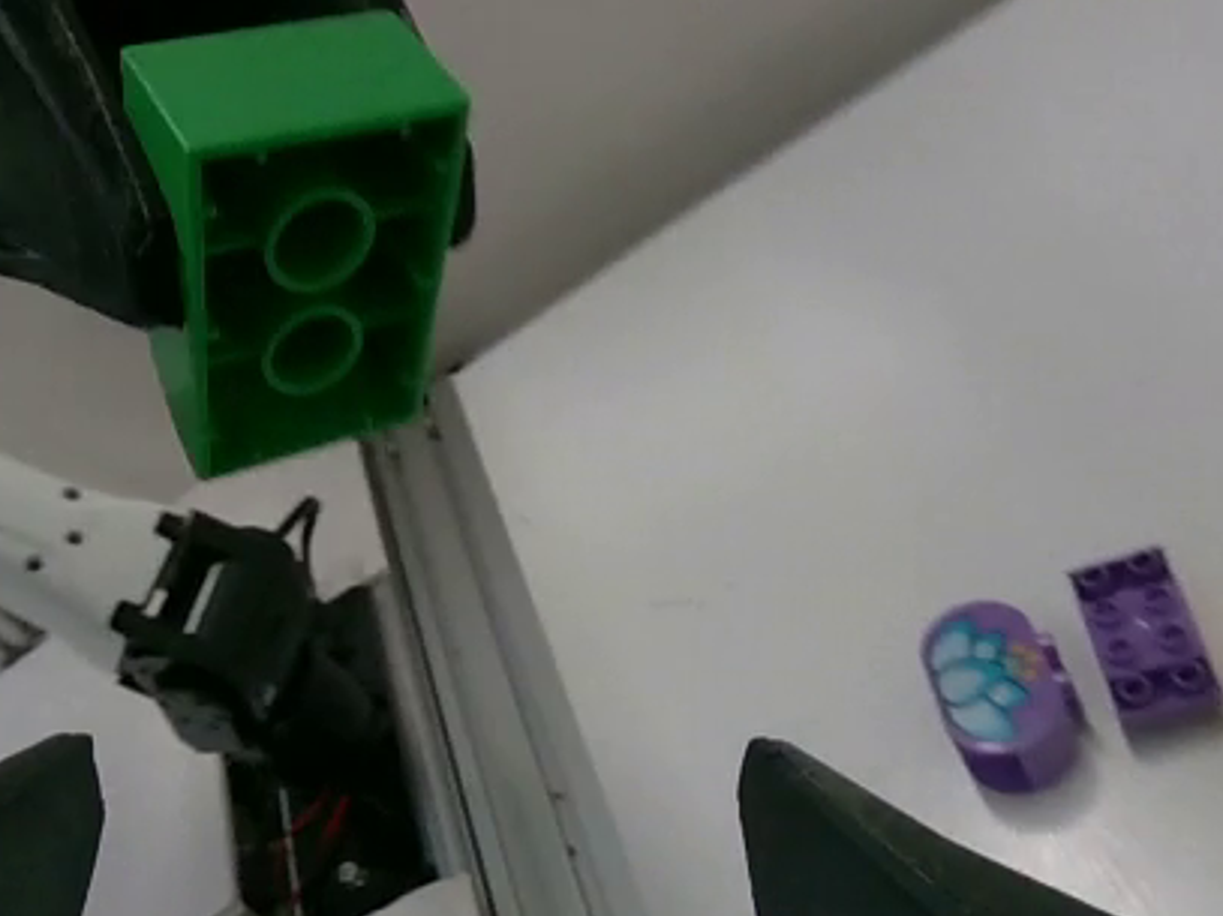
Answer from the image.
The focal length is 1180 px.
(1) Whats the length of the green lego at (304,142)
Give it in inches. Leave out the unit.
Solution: 1.9
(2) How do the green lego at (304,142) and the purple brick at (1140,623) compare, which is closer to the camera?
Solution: green lego
